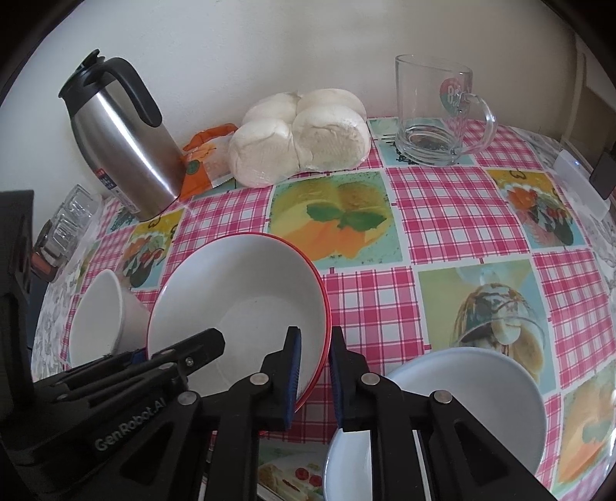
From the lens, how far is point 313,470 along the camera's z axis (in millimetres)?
115

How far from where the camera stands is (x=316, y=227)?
204 millimetres

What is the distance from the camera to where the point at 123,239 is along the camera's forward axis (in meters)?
0.290

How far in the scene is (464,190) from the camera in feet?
0.629

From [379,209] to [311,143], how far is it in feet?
0.296

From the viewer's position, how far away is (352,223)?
19.7 cm

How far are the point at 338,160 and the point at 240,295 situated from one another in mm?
161

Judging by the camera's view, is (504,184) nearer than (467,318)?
No

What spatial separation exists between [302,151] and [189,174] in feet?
0.482

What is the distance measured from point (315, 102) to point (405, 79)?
0.096 m

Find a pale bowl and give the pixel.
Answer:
[461, 400]

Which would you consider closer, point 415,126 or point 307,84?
point 415,126

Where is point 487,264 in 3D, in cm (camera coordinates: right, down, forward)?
(14.1, -0.6, 15.2)

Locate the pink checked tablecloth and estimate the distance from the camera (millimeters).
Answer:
(443, 216), 181 millimeters

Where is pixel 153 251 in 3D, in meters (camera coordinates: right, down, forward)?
(-0.200, -0.026, 0.249)

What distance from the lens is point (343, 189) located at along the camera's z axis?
0.720ft

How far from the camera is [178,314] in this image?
14.6 centimetres

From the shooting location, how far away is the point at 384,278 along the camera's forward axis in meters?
0.169

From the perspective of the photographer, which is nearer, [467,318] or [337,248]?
[467,318]
